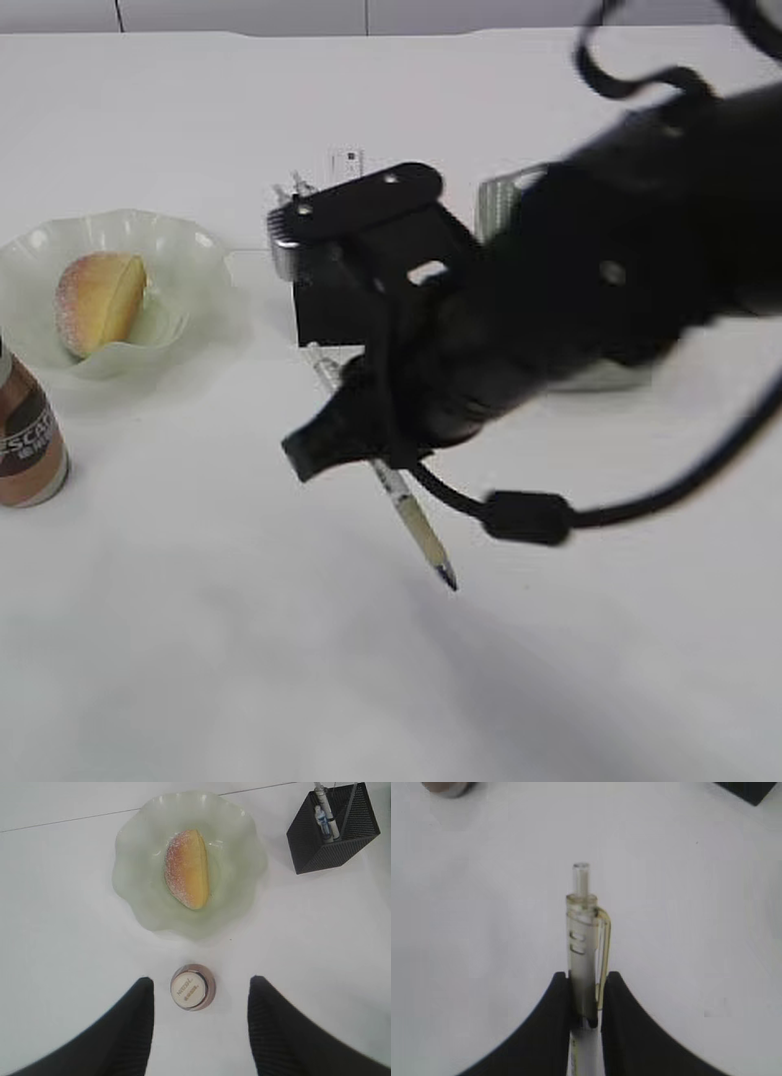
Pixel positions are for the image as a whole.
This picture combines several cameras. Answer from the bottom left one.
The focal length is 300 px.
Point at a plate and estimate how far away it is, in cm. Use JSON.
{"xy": [244, 855], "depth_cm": 44.6}
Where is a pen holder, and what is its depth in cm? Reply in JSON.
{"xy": [318, 843], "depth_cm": 37.6}
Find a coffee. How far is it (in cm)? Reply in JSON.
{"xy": [192, 988], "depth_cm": 28.0}
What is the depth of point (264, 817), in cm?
49.3
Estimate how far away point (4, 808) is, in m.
0.519
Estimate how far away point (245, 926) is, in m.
0.458
